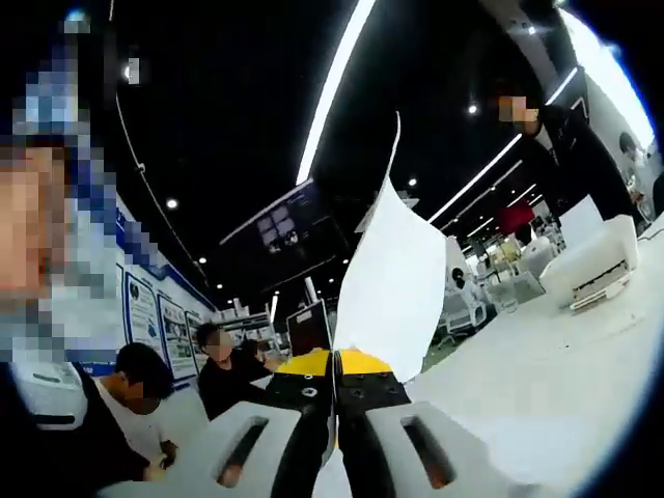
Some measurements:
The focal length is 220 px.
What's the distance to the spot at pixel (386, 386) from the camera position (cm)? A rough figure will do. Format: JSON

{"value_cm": 7}

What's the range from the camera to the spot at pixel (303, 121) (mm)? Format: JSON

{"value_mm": 1901}

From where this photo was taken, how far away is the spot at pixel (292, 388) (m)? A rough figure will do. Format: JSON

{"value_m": 0.07}

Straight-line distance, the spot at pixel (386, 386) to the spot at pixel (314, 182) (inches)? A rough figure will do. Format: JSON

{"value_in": 34}

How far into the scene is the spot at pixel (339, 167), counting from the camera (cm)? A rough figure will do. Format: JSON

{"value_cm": 270}

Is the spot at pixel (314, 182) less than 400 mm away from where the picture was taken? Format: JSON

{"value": false}

